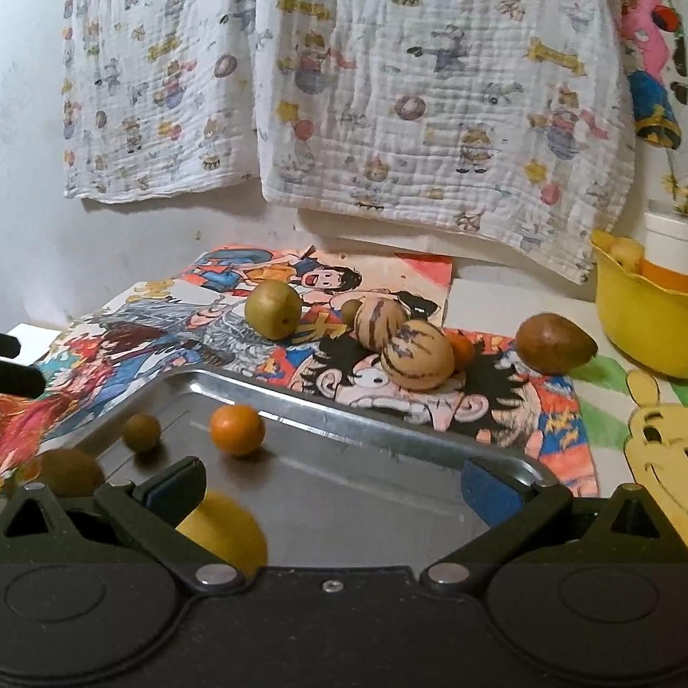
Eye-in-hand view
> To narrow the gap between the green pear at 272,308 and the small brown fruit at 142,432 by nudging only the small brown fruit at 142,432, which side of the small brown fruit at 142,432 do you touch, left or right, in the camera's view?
left
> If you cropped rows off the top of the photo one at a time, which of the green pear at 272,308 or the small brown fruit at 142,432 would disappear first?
the green pear
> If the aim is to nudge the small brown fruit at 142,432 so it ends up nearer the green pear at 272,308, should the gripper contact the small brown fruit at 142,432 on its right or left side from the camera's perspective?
left
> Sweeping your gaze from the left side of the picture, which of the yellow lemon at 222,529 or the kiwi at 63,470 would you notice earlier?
the kiwi
